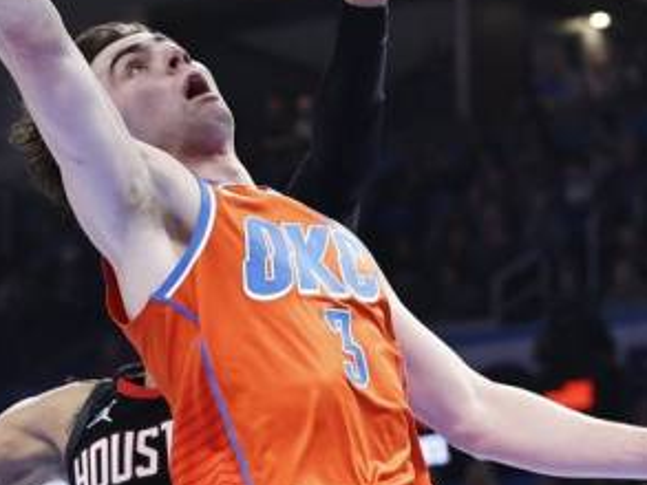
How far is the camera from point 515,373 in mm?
18560

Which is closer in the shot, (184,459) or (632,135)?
(184,459)

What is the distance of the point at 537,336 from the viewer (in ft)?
65.6

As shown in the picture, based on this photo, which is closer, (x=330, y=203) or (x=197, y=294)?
(x=197, y=294)

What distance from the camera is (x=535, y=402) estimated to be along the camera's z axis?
16.6 ft

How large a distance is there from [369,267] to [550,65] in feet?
74.0

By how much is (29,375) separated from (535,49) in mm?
7209

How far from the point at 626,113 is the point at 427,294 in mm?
3095

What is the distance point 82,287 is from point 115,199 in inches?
754

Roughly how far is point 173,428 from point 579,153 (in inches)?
746

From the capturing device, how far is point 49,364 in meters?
22.9

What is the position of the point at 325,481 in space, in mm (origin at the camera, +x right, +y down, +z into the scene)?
(3, 387, 4362)

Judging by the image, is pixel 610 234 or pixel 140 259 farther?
pixel 610 234

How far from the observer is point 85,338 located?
2300 cm

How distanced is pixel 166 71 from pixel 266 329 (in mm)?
583

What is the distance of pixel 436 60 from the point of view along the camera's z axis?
92.2 ft

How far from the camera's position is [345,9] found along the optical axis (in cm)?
542

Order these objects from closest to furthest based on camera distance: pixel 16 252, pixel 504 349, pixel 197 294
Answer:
pixel 197 294 < pixel 504 349 < pixel 16 252

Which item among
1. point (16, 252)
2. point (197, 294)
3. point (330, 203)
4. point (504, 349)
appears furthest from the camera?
point (16, 252)

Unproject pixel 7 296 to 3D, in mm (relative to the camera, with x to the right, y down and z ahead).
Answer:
(-2826, 485, 24025)

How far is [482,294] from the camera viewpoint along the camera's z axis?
2142 cm

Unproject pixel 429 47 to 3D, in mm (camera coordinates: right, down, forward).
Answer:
(1128, -2080, 28659)

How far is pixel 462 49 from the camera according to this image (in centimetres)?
2728
